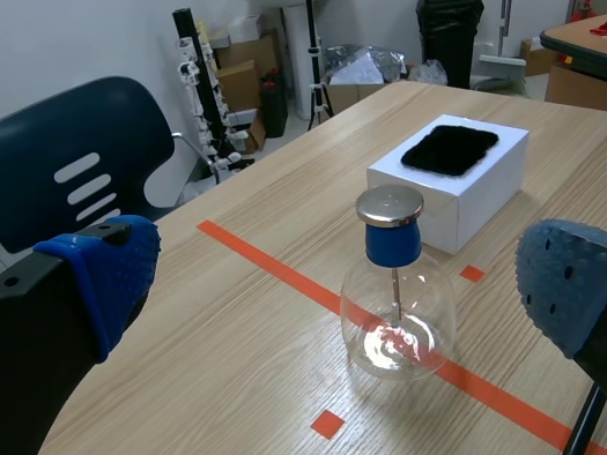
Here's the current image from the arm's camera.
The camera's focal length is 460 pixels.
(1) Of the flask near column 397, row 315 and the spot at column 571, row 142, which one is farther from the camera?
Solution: the spot at column 571, row 142
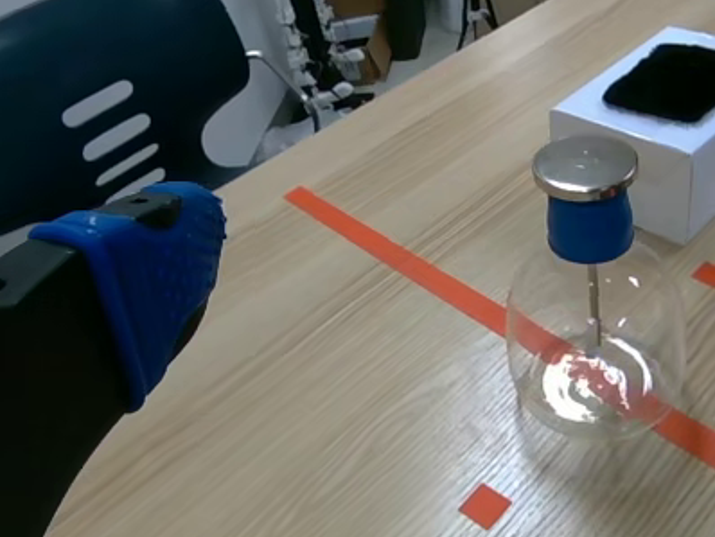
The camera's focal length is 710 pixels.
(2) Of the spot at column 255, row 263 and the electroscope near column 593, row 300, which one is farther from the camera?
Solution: the spot at column 255, row 263
